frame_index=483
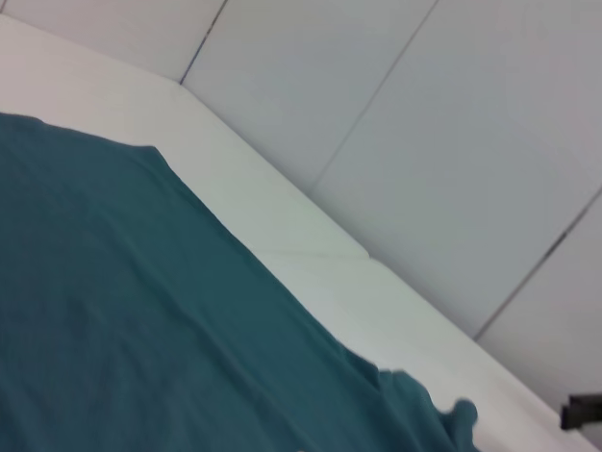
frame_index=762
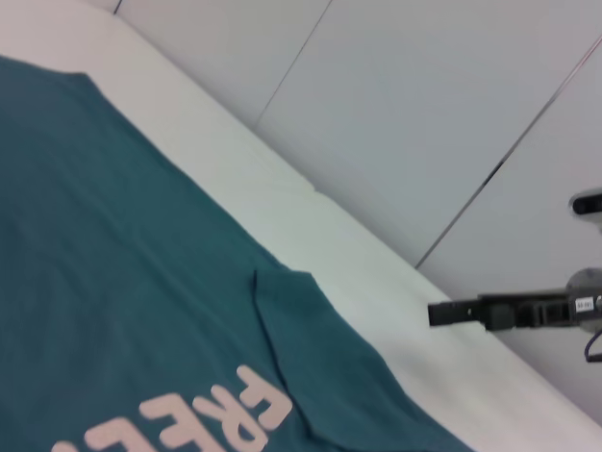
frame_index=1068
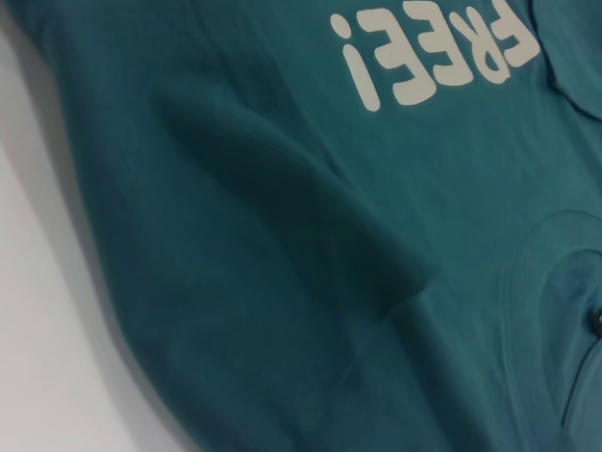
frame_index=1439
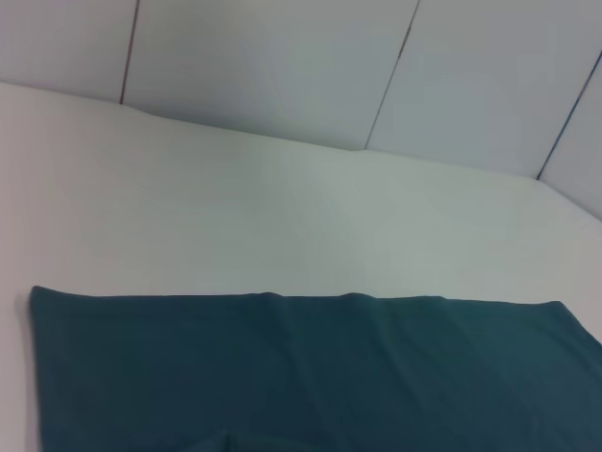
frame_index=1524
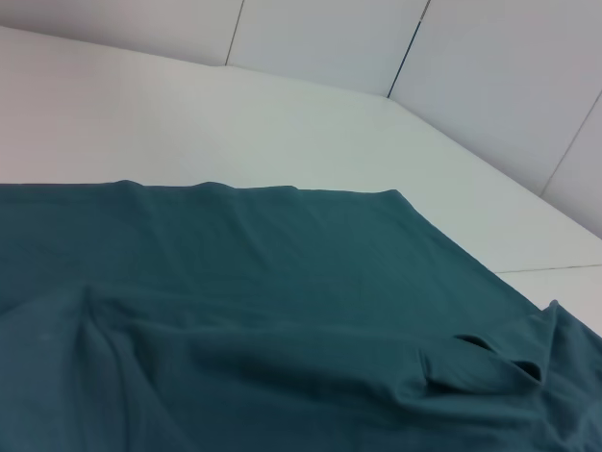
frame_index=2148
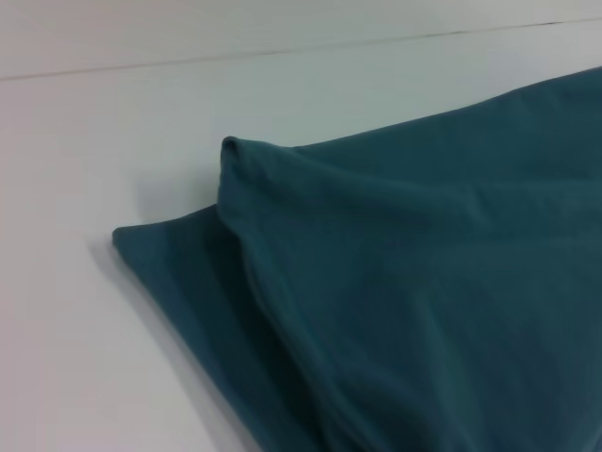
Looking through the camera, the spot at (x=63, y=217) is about 28.3cm away.
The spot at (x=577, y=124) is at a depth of 42.8cm.
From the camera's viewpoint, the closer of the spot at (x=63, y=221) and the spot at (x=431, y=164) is the spot at (x=63, y=221).
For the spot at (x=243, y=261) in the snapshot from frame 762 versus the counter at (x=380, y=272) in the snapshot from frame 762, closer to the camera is the spot at (x=243, y=261) in the snapshot from frame 762.
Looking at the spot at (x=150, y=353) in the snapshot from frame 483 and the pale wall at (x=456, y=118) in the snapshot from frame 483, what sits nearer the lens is the spot at (x=150, y=353) in the snapshot from frame 483.
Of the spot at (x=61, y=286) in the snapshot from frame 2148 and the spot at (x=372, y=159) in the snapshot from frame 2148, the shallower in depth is the spot at (x=61, y=286) in the snapshot from frame 2148.
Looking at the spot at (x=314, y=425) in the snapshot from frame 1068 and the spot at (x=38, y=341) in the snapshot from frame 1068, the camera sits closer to the spot at (x=38, y=341) in the snapshot from frame 1068.
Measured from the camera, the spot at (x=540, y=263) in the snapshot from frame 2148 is 31.8cm away.
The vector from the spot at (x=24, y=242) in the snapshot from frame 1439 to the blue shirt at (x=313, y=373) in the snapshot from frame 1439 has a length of 25.0cm.
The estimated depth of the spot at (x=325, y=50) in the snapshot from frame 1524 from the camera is 107.6cm.
